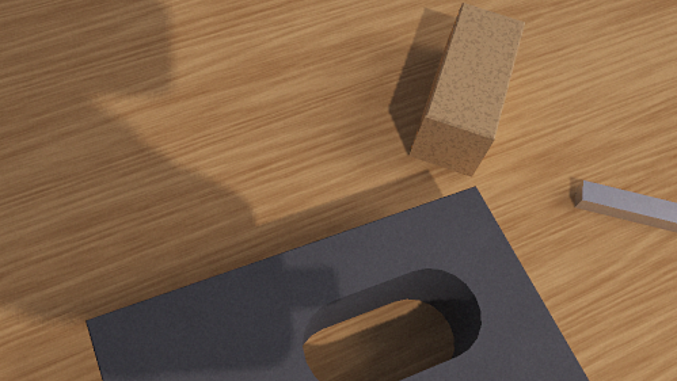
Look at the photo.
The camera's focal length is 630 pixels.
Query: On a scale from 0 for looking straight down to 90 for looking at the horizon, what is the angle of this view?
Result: About 30 degrees.
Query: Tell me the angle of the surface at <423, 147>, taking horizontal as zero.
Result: About 90 degrees.
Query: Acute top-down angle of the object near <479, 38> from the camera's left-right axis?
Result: About 72 degrees.
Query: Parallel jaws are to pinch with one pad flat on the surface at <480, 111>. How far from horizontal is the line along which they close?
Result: About 90 degrees.
